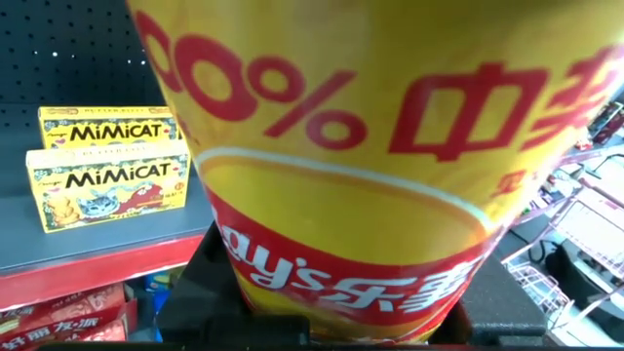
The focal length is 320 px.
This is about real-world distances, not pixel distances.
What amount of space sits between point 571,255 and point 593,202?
940 millimetres

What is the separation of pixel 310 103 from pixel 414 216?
23 millimetres

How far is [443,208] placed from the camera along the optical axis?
47 millimetres

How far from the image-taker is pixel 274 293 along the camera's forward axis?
6.8 cm

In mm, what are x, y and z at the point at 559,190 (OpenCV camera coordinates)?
(1399, 87, 1773)

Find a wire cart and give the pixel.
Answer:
[585,234]

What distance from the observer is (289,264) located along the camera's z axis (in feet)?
0.20

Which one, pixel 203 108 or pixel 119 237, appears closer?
pixel 203 108

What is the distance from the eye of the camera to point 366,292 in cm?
6.1

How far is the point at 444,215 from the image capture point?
48mm

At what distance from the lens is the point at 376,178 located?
44 millimetres

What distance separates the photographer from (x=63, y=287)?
1.263 ft

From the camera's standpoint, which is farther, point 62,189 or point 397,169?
point 62,189

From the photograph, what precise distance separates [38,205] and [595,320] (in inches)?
105.13

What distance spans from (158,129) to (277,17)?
0.51m

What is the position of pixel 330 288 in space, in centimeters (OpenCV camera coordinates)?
(0.4, 2.2, 6.1)

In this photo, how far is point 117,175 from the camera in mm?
400

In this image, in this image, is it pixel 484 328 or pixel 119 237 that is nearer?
pixel 484 328
